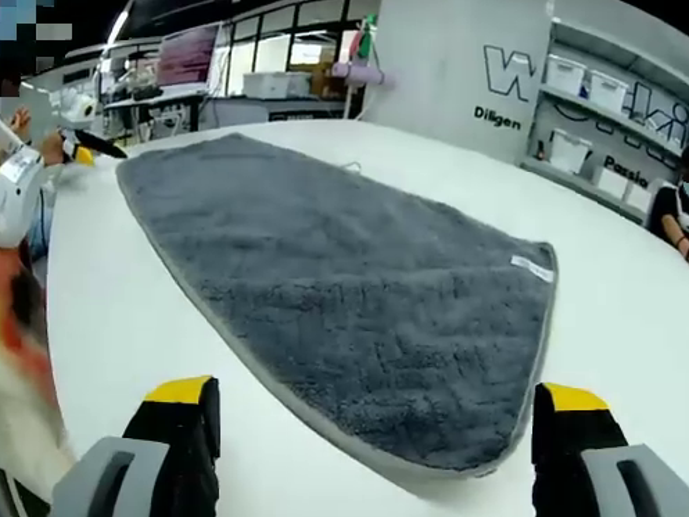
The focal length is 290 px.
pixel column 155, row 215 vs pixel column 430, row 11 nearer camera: Pixel column 155, row 215
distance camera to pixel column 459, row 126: 2.43 meters
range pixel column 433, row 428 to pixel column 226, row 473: 0.10 meters
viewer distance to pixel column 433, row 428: 0.13 meters
